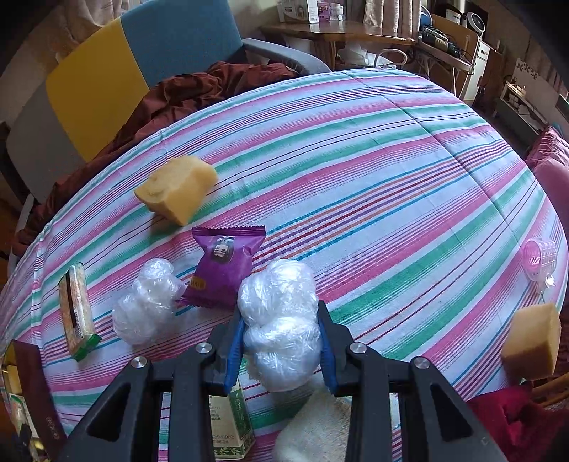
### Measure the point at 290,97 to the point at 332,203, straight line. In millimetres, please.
204 mm

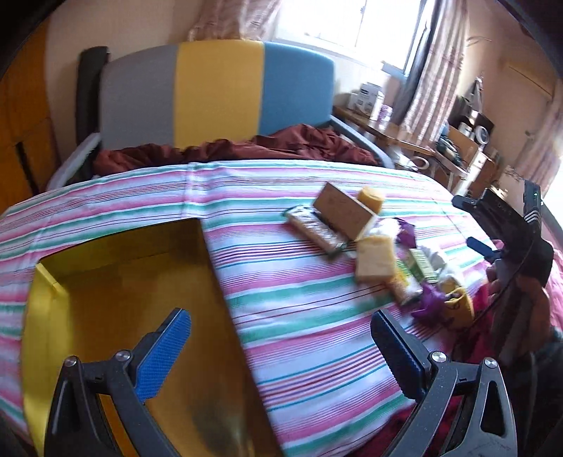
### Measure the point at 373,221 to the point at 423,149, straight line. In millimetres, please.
1107 mm

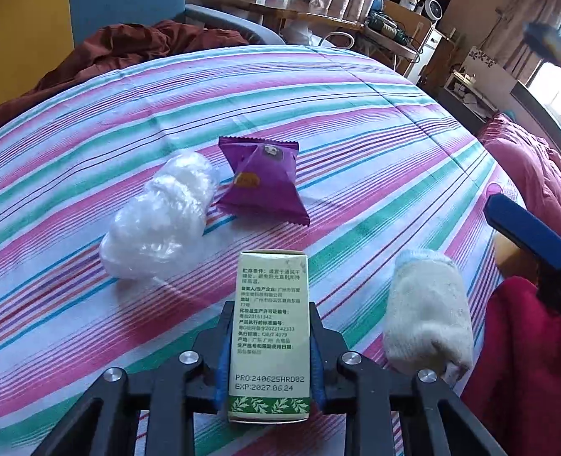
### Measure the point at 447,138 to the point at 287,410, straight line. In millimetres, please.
433 mm

